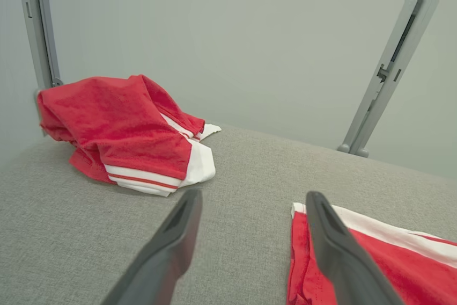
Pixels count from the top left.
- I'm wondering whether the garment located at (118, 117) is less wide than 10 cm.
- No.
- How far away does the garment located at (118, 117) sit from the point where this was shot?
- 28.2 cm.
